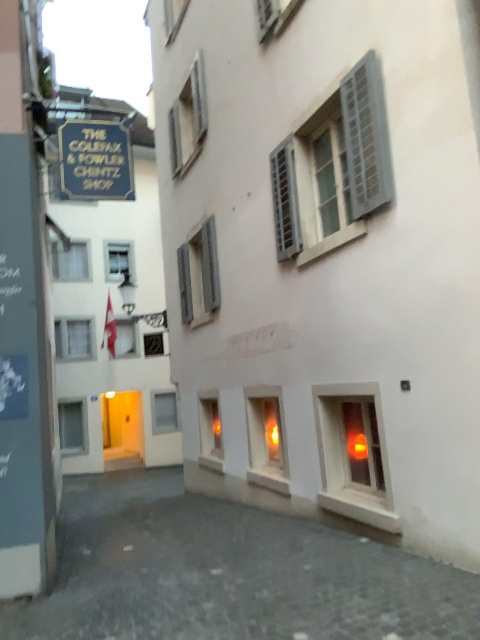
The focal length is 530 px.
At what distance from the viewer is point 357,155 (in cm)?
485

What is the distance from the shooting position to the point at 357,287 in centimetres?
497

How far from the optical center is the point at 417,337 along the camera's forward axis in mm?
4273

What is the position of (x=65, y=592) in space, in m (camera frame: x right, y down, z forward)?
(-1.37, 2.20, 4.17)

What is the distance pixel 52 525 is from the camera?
4.41 m

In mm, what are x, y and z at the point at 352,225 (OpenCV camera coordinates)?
(1068, -828, 4969)

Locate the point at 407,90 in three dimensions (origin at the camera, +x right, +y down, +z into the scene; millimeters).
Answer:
(1373, -1817, 4305)

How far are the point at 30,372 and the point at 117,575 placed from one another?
1.89 metres

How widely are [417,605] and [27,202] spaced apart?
14.0 feet

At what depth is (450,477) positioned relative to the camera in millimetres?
3965

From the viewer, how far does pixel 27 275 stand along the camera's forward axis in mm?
4430

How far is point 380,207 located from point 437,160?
71 cm

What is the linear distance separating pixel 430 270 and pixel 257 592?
2783 millimetres

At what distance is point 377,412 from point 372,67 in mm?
3089

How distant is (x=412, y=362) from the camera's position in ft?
14.3

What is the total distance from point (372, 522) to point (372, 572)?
92 centimetres

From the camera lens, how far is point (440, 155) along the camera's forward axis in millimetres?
4000

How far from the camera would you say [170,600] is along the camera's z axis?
388cm
